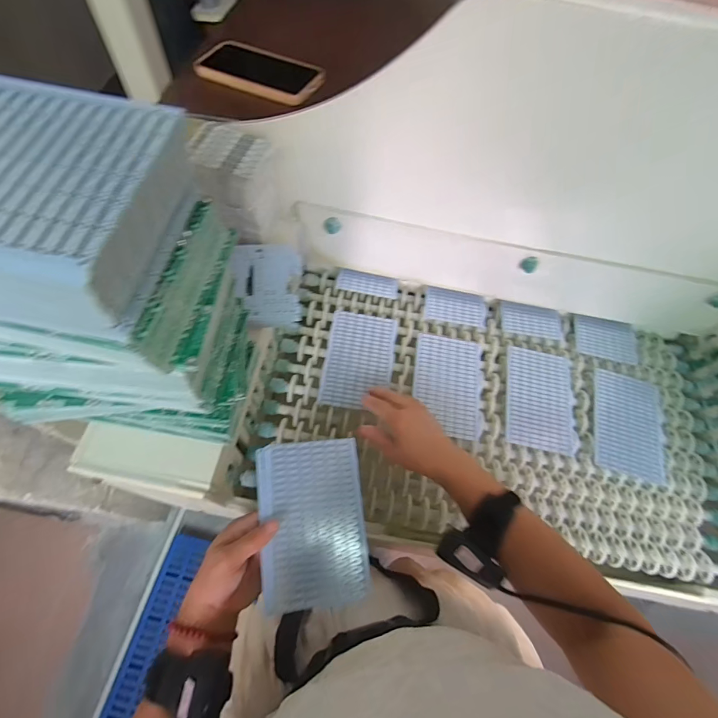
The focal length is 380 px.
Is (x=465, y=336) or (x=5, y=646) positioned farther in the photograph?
(x=5, y=646)

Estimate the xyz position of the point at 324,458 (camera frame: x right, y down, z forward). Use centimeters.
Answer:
(-4.0, 11.5, 44.6)

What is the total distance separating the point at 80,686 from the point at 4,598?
46.9 centimetres

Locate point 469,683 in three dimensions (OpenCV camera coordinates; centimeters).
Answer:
(7.6, 22.2, 26.3)

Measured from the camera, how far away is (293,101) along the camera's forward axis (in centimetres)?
50.1

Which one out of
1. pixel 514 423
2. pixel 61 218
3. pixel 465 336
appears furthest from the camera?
pixel 465 336

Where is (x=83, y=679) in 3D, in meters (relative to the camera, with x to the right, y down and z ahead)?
(-0.820, 0.955, 1.145)

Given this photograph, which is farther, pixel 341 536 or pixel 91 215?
pixel 341 536

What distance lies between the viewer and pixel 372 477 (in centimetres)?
52.4

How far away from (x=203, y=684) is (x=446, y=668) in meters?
0.20

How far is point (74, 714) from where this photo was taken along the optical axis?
1.11 meters

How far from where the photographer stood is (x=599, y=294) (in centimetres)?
64.4

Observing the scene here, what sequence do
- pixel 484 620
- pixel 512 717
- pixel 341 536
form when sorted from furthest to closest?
pixel 484 620, pixel 341 536, pixel 512 717

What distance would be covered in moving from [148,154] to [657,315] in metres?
0.76

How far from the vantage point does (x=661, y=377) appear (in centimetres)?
64.3

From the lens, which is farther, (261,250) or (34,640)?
(34,640)

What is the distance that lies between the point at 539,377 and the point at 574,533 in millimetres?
226

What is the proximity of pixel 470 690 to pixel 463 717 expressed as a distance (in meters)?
0.02

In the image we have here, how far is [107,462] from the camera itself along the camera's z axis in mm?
427

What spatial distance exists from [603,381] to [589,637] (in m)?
0.40

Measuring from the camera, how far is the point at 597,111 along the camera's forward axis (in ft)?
1.99

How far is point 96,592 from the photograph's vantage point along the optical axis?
121.4 cm

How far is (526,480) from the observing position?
549 millimetres
